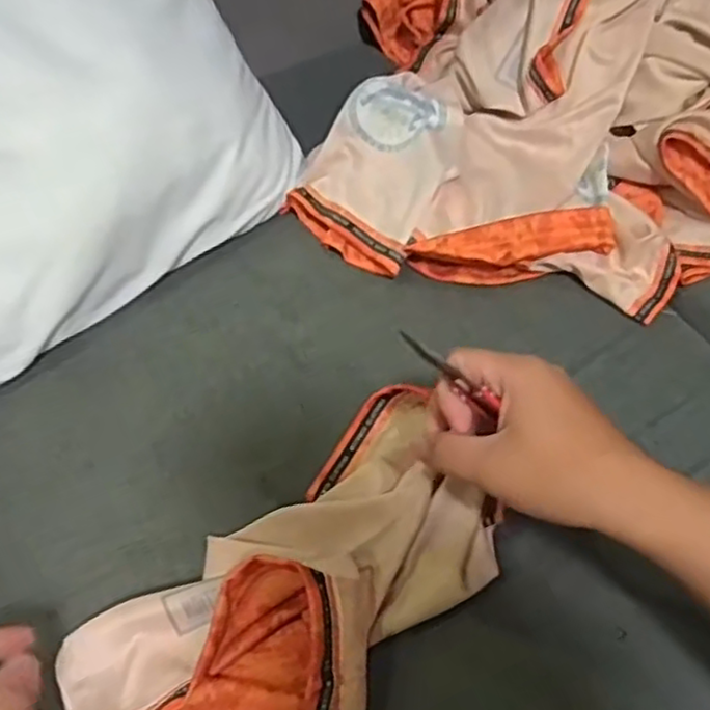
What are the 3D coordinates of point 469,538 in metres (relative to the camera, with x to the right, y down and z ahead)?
(0.069, 0.111, 0.420)

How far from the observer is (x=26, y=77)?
0.530 m

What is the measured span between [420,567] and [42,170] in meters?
0.359

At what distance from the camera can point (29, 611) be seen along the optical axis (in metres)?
0.477

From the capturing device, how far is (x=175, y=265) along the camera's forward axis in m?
0.614

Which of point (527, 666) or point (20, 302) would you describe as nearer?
point (527, 666)

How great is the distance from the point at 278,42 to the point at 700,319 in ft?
1.504

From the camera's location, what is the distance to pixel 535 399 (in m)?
0.346

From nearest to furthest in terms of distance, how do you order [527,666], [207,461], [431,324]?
[527,666]
[207,461]
[431,324]

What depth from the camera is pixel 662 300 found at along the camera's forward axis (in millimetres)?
546

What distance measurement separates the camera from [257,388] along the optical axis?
0.550 m

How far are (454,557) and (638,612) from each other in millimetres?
120

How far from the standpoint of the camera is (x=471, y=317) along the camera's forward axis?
575mm

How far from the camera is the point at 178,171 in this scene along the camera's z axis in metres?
0.568

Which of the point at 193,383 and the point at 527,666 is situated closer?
the point at 527,666

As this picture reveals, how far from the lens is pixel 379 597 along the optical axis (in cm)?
41.5

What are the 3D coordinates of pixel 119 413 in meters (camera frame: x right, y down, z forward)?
(-0.165, 0.045, 0.546)

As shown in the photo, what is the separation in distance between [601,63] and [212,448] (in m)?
0.449

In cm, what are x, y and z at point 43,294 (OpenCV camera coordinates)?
(-21.3, -3.8, 54.9)

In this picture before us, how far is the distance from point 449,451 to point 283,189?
353 millimetres

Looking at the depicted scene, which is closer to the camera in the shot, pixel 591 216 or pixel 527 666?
pixel 527 666

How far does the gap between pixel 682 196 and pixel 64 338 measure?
0.501 meters

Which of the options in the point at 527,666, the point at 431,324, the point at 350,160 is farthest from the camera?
the point at 350,160
